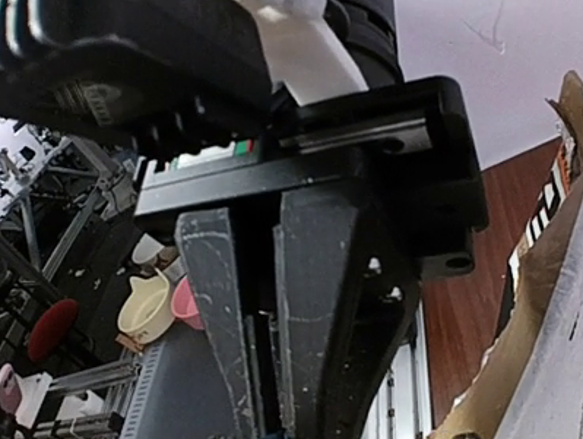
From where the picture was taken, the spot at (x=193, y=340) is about 0.780 m away.
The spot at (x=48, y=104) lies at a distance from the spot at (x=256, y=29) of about 0.041 m.
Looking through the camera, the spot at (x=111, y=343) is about 2.608 m away.
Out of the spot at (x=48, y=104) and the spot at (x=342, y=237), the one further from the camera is the spot at (x=342, y=237).
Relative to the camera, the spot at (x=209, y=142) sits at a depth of 0.095 m.
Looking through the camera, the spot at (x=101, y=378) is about 0.819 m away.
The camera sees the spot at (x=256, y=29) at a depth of 0.091 m.
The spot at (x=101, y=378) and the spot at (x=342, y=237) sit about 0.842 m from each other.
